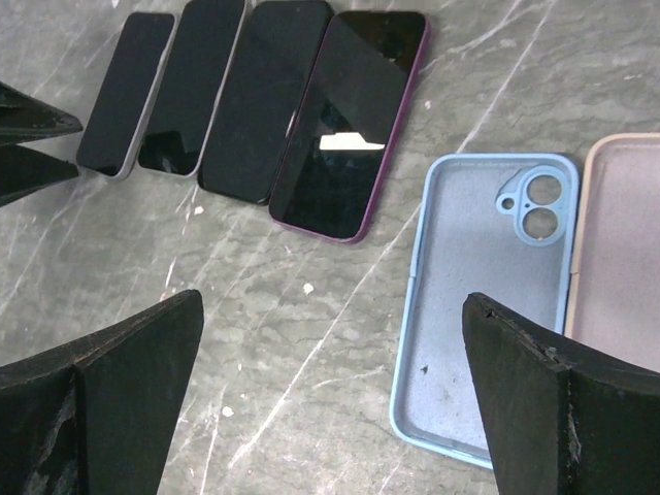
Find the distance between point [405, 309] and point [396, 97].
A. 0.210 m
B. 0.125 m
B.

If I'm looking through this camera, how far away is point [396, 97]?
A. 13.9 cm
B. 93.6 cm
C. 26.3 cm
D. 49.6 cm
C.

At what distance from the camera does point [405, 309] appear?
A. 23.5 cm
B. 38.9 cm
A.

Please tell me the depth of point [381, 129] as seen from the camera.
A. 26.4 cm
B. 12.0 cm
A.

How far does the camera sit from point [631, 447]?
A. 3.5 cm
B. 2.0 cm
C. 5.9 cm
C.

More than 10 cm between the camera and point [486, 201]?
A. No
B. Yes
B.

